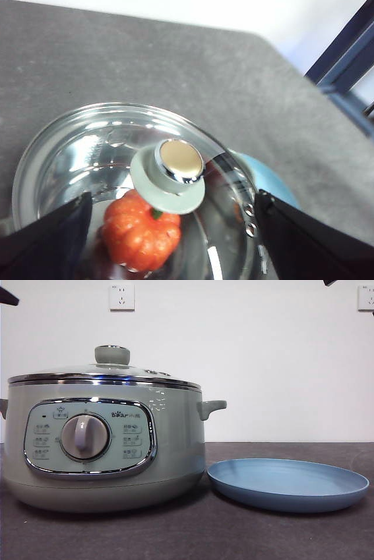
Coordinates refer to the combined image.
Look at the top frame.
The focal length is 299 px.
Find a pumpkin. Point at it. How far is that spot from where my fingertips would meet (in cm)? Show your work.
Where the fingertips would meet: at (174, 200), depth: about 13.3 cm
Pumpkin: at (140, 235), depth: about 28.5 cm
Forward = object depth - fingertip depth = 28.5 - 13.3 = 15.2 cm
Right of the fingertips: about -3.3 cm
Down from the fingertips: about 6.4 cm
Total distance = sqrt(forward^2 + right^2 + down^2) = sqrt(15.2^2 + (-3.3)^2 + 6.4^2) = 16.8 cm
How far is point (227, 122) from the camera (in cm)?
65.3
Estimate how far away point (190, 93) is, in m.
0.67
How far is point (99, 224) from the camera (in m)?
0.35
